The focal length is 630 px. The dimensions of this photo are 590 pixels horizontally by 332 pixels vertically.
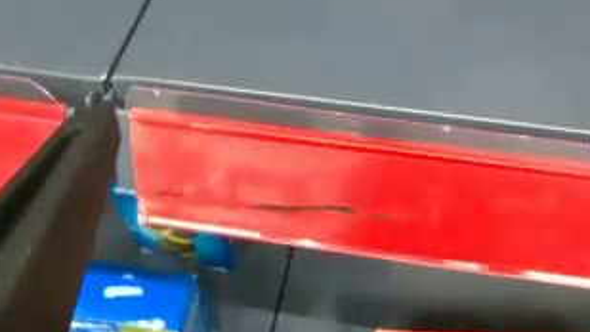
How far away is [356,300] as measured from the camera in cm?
55.4

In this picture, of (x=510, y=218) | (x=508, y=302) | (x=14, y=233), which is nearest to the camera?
(x=14, y=233)

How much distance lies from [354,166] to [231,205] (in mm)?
44

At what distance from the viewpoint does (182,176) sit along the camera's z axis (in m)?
0.202

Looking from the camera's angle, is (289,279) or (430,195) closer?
(430,195)

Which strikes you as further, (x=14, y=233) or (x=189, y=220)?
(x=189, y=220)

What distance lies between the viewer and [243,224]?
0.206 meters

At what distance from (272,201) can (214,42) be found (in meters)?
0.054

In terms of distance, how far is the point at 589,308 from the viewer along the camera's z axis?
52.1 cm

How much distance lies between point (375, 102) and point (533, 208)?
5.5cm

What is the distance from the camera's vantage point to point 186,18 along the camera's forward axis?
20.9 cm

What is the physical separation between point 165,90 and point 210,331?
0.365m

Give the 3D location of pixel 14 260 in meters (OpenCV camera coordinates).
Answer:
(-0.036, 0.012, 0.082)

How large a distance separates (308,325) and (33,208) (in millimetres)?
477

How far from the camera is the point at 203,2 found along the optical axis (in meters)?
0.212

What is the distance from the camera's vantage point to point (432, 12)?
202 millimetres

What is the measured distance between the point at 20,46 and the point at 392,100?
4.94 inches

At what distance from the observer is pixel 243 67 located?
195 mm

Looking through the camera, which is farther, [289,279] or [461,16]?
[289,279]

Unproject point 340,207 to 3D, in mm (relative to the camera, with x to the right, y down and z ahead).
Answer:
(14, 13, 193)

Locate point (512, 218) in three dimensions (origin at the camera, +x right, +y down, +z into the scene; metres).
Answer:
(0.064, 0.015, 0.181)

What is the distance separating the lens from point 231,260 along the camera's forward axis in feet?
1.879

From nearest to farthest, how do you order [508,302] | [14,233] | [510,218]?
[14,233]
[510,218]
[508,302]
